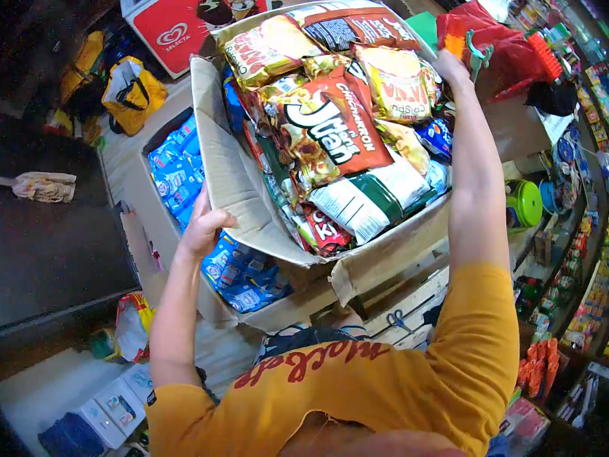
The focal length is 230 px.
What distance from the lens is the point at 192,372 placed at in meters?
0.284

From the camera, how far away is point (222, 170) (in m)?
0.325

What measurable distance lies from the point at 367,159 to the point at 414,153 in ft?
0.289

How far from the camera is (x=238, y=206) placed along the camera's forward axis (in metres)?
0.352

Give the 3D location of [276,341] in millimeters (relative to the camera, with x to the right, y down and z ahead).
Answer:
(-83, 326, 614)

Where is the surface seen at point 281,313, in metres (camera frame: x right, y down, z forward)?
(-0.062, 0.226, 0.592)

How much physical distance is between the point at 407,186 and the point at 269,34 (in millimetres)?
302

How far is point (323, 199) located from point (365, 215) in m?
0.058

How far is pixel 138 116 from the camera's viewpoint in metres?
1.051

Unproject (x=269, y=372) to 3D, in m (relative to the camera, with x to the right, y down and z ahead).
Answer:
(-0.047, 0.191, 0.266)

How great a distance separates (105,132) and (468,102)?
209.9 cm

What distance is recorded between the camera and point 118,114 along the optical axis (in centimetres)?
105.4

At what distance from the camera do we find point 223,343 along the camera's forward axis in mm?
1173

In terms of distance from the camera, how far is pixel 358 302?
3.552 ft

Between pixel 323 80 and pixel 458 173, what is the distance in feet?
0.712

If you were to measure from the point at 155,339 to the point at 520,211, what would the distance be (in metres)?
1.681

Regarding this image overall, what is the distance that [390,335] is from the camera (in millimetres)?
875

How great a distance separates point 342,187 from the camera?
0.951 ft
